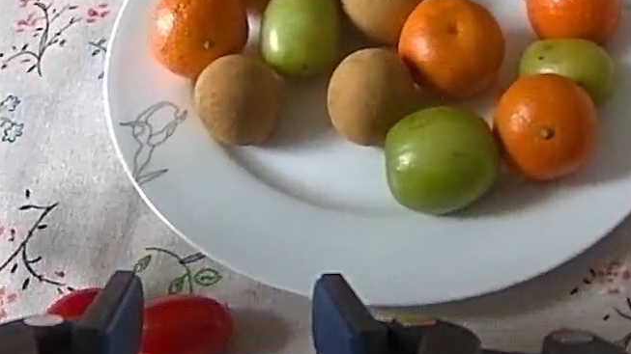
narrower than 2 cm, the orange at (x=453, y=40)? Format: JSON
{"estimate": false}
Can you tell whether the green fruit at (x=443, y=156) is broader than 7 cm? Format: JSON
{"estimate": false}
The white plate at (x=292, y=209) — depth (centimeters)? Format: JSON
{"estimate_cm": 21.1}
